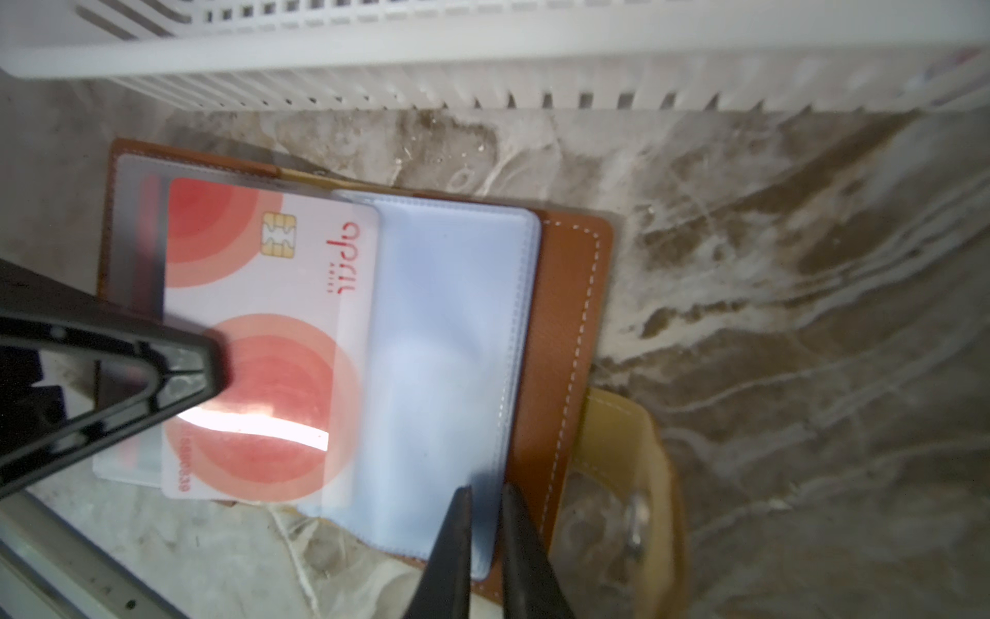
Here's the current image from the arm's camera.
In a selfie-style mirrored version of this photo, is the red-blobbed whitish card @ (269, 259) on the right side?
Yes

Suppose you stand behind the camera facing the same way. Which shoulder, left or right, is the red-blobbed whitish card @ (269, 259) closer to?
Left

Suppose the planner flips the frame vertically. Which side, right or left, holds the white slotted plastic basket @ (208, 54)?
Left

